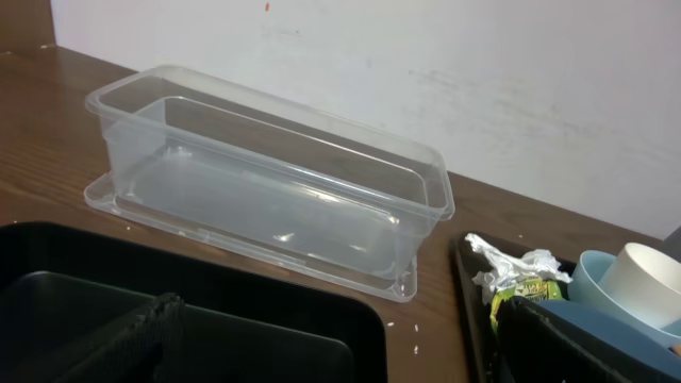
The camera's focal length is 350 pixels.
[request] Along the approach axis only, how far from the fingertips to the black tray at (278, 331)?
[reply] ~0.120 meters.
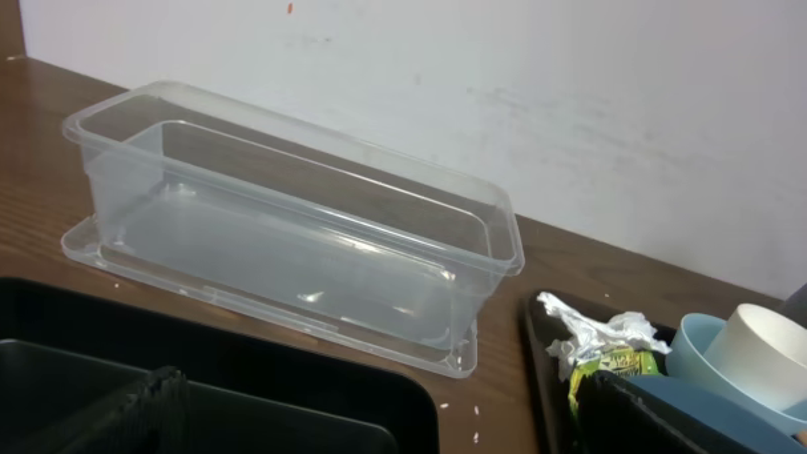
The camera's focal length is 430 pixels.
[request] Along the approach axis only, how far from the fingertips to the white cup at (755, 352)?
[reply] ~0.191 meters.
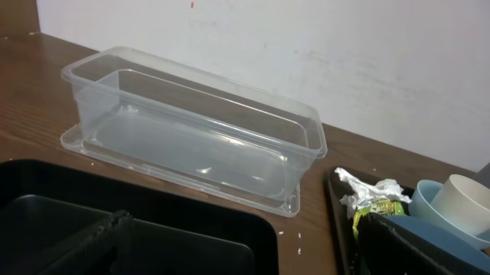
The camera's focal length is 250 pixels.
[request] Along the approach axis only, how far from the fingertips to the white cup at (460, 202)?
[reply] ~0.190 meters.
